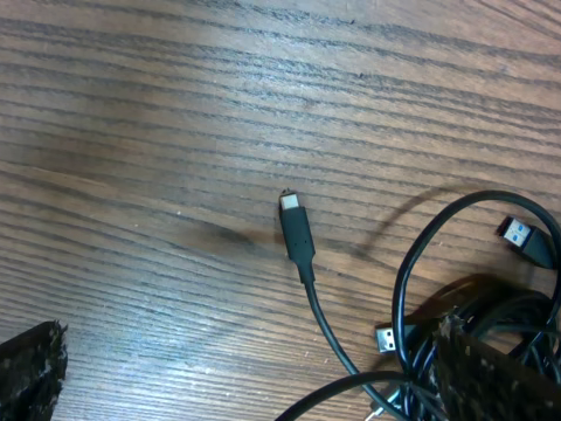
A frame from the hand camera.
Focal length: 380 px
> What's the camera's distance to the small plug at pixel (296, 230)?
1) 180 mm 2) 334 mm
1) 180 mm
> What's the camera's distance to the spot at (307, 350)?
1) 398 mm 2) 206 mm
2) 206 mm
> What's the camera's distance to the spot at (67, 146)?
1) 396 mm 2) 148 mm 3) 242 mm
2) 148 mm
